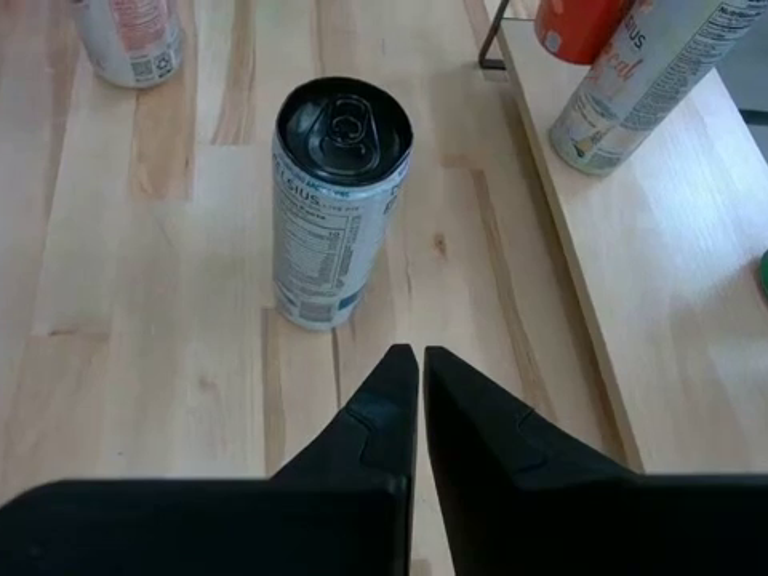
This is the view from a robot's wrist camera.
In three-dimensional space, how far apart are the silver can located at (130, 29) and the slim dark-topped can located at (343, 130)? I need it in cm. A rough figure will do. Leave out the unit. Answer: 23
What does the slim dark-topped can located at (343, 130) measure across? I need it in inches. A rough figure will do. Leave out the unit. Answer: 2
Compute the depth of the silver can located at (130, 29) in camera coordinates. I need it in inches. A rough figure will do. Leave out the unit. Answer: 13
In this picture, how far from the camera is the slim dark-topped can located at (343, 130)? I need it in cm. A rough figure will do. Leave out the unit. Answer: 21
